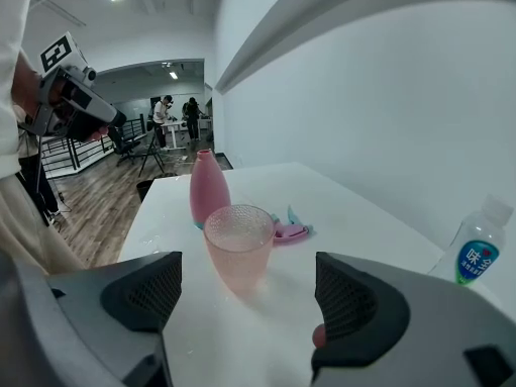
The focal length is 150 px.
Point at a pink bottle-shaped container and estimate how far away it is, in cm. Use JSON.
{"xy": [210, 191], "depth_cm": 26.5}
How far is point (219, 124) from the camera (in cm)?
325.0
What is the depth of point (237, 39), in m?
1.007
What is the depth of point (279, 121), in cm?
91.8
